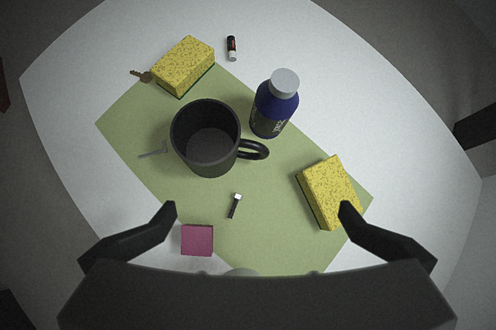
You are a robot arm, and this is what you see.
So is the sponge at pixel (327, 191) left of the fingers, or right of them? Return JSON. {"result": "right"}
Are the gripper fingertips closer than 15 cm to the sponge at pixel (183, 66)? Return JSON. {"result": false}
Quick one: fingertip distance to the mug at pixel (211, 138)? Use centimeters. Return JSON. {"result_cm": 19.0}
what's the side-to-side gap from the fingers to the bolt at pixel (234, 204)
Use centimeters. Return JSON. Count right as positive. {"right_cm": -2.9}
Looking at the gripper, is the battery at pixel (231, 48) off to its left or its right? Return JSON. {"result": "left"}
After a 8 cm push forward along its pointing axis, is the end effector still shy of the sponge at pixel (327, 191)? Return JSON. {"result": true}
